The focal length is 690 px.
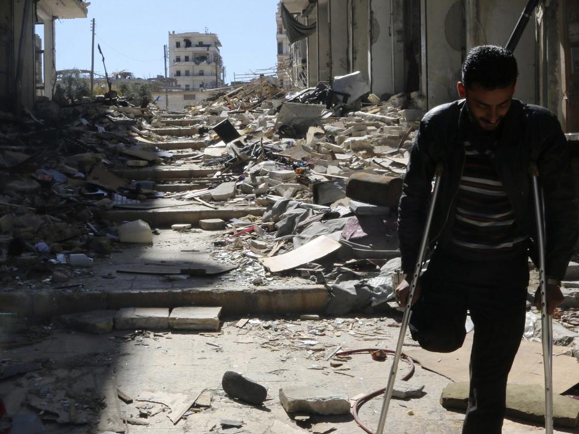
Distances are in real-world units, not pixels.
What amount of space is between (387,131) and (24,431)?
409 inches

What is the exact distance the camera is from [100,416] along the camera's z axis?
12.8 feet

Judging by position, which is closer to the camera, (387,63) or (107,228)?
(107,228)

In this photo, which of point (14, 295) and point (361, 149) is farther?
point (361, 149)

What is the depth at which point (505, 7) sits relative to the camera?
10.9 m

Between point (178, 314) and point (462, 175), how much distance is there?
3596 millimetres

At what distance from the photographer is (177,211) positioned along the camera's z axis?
9.59m

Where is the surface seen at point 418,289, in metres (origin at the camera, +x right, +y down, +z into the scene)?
(0.52, 0.30, 2.84)

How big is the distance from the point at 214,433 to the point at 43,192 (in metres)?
6.77

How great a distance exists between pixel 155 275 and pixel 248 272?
924 millimetres

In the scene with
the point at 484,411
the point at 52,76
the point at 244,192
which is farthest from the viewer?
the point at 52,76

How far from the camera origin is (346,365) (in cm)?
494

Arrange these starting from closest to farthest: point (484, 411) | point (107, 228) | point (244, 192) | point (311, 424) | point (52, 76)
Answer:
point (484, 411), point (311, 424), point (107, 228), point (244, 192), point (52, 76)

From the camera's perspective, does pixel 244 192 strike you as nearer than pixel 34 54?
Yes

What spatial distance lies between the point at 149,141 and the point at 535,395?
1304 centimetres

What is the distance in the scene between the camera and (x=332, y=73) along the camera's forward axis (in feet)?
74.7

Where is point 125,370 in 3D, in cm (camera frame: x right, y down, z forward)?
(-112, 105, 468)

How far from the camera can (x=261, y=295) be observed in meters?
6.17

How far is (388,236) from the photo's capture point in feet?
24.1

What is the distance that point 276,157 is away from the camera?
12564mm

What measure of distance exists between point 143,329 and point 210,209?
4.19m

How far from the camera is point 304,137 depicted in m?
15.2

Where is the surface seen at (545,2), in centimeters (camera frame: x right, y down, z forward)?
(314, -263, 863)
